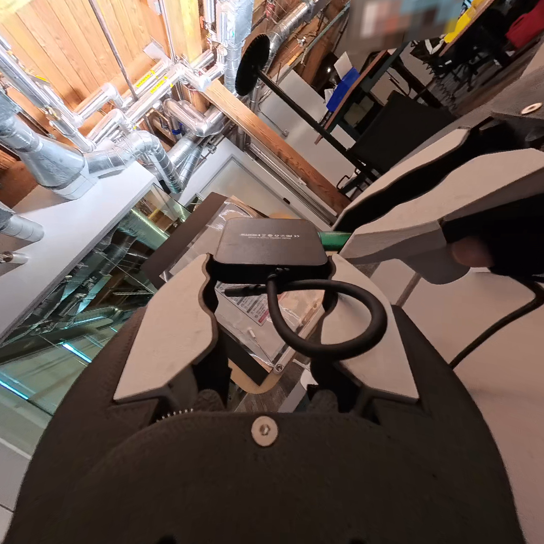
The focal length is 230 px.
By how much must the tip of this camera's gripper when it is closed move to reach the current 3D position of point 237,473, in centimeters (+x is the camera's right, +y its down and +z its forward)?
(-0.6, 4.8, -10.0)

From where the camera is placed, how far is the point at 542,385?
0.23 m

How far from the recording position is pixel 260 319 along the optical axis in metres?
0.46

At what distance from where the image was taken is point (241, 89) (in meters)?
1.80

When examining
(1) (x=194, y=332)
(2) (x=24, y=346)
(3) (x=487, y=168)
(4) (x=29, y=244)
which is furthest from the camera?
(2) (x=24, y=346)

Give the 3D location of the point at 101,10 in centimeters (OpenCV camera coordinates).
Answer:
(-155.1, -238.0, 207.4)

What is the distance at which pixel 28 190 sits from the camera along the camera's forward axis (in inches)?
92.68

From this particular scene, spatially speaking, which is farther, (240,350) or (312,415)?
(240,350)

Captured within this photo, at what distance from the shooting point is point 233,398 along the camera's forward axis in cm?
302.0

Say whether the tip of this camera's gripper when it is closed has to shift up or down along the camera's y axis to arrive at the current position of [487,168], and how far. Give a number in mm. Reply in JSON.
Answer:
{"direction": "up", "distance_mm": 36}

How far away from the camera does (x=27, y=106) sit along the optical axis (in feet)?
6.90

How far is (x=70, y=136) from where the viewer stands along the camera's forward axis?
1919mm

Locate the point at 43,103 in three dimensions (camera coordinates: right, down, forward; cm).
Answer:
(-159.5, -117.5, 159.2)

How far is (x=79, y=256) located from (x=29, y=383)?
2.48m

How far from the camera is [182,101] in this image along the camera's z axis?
121.19 inches

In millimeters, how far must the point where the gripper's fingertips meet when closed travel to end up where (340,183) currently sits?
3047

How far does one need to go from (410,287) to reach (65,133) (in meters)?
2.69

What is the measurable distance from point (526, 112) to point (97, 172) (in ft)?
10.13

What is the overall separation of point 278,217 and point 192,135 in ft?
11.59

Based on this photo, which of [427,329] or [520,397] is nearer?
[520,397]

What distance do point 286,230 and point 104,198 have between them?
305.8cm

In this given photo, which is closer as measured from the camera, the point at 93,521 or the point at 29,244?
the point at 93,521

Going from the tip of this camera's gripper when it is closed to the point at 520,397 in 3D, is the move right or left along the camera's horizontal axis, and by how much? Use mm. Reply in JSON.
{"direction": "right", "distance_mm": 262}

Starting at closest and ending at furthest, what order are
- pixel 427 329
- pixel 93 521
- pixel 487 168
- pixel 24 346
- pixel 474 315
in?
pixel 93 521
pixel 487 168
pixel 474 315
pixel 427 329
pixel 24 346

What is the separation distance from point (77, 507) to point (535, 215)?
15.2 centimetres

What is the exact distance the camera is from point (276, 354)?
0.43 metres

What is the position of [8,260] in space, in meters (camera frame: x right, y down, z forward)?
(-2.440, -0.106, 2.110)
